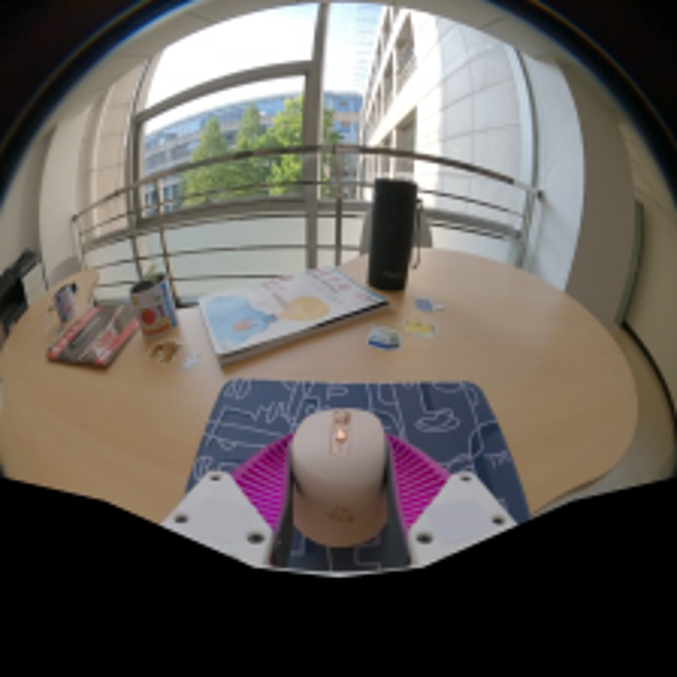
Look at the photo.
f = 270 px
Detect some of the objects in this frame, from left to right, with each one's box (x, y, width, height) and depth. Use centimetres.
- dark blue mouse pad: [187, 378, 342, 193], 24.7 cm
- black cylindrical speaker: [369, 178, 48, 112], 41.8 cm
- small colorful sticker: [402, 320, 33, 18], 39.5 cm

